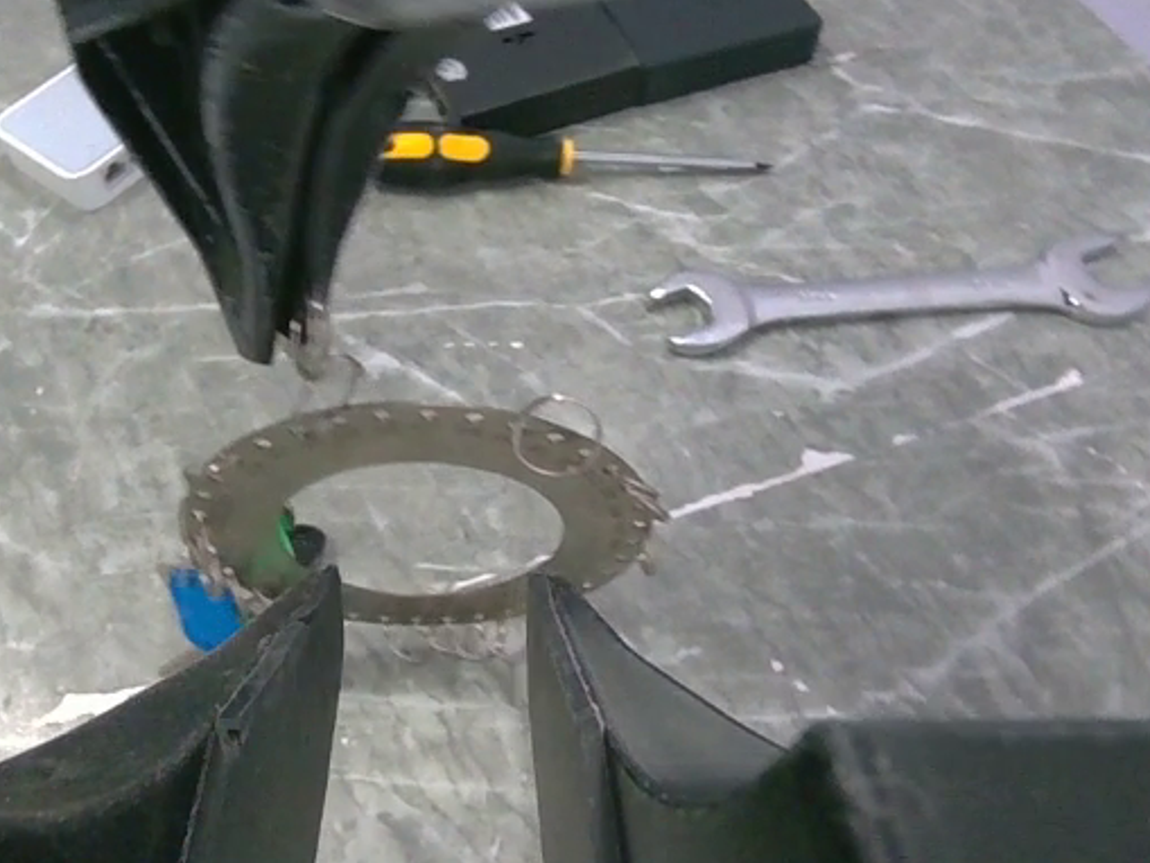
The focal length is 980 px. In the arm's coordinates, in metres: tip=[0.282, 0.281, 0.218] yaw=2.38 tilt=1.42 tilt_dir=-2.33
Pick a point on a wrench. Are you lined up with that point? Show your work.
Wrench: pixel (1051, 285)
Spot straight below the gripper: (477, 859)
Error right in the image ≈ 0.257 m
Error up in the image ≈ 0.239 m
Image right, in the arm's axes = (cos(yaw), sin(yaw)) = (cos(2.38), sin(2.38)) = (-0.724, 0.690)
Image up, in the arm's axes = (-sin(yaw), cos(yaw)) = (-0.690, -0.724)
Move = error right × image right + error up × image up = 0.257 × (-0.724, 0.690) + 0.239 × (-0.690, -0.724) = (-0.351, 0.004) m
New position = tip + move = (0.282, 0.281) + (-0.351, 0.004) = (-0.069, 0.285) m
Length of the move = √((-0.351)² + 0.004²) = 0.351 m
Lined up (within 0.02 m)? 0.351 ≥ 0.02, so no
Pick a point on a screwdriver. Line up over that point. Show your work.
Screwdriver: pixel (439, 157)
Spot straight below the gripper: (477, 859)
Error right in the image ≈ -0.017 m
Error up in the image ≈ 0.307 m
Image right, in the arm's axes = (cos(yaw), sin(yaw)) = (cos(2.38), sin(2.38)) = (-0.724, 0.690)
Image up, in the arm's axes = (-sin(yaw), cos(yaw)) = (-0.690, -0.724)
Move = error right × image right + error up × image up = -0.017 × (-0.724, 0.690) + 0.307 × (-0.690, -0.724) = (-0.200, -0.234) m
New position = tip + move = (0.282, 0.281) + (-0.200, -0.234) = (0.082, 0.047) m
Length of the move = √((-0.200)² + (-0.234)²) = 0.308 m
Lined up before moving (within 0.02 m)? 0.308 ≥ 0.02, so no
